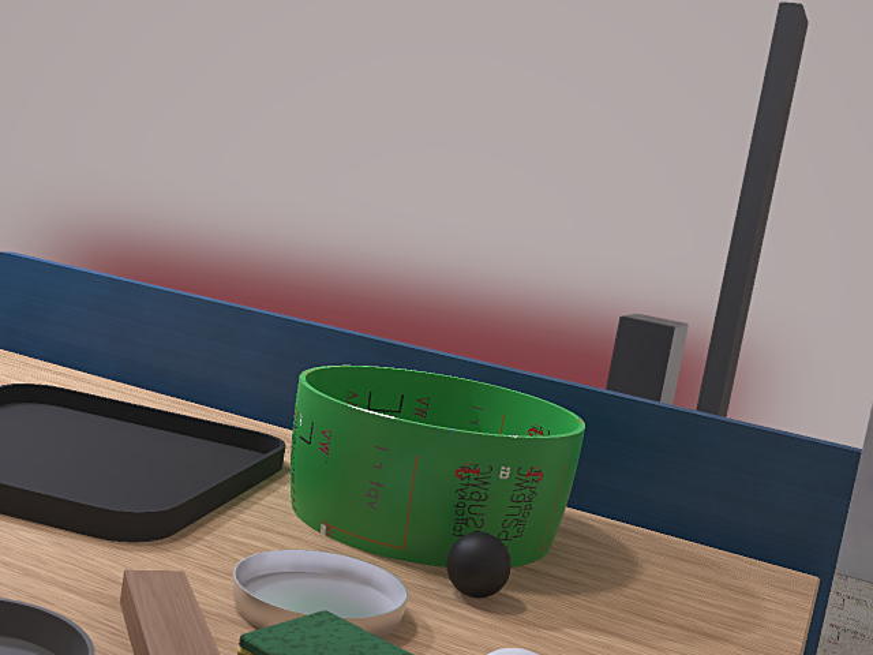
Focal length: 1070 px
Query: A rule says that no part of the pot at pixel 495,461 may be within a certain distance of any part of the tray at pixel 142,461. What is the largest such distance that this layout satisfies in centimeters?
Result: about 2.9 centimetres
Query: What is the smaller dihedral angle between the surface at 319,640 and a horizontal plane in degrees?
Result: about 0 deg
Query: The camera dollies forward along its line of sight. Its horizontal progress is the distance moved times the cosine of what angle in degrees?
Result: about 7 deg
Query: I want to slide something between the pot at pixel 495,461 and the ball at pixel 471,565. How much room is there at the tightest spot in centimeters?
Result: about 2.3 centimetres
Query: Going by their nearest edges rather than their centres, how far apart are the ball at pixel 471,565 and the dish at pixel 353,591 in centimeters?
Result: about 4.4 centimetres
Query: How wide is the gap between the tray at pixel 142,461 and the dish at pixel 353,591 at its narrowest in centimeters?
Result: about 8.3 centimetres
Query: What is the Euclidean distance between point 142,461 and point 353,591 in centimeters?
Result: about 28.2 centimetres
